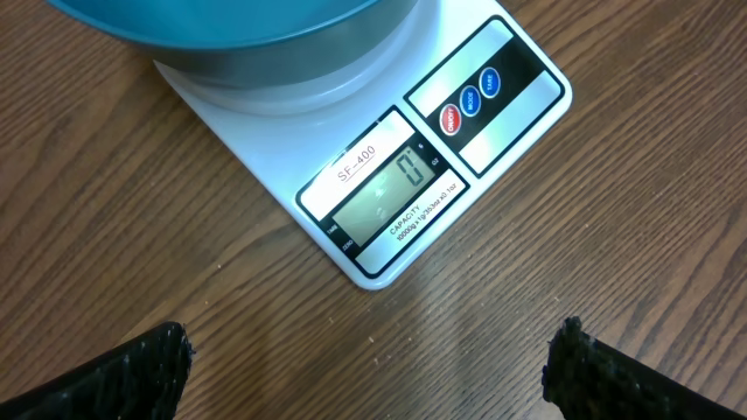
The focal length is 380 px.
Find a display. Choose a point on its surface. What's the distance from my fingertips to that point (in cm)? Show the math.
Where the fingertips would meet: pixel (371, 345), depth ~ 9.5 cm
Display: pixel (403, 176), depth ~ 18.4 cm
Forward = object depth - fingertip depth = 18.4 - 9.5 = 8.9 cm
Right of the fingertips ~ 1.4 cm
Down from the fingertips ~ -5.0 cm
Straight-line distance = sqrt(forward**2 + right**2 + down**2) = sqrt(8.9**2 + 1.4**2 + (-5.0)**2) = 10.3 cm
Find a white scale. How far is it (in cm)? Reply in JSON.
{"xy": [377, 145], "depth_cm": 18.4}
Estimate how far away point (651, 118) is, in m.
0.209
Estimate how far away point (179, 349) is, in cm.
9.1
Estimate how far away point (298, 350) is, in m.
0.190
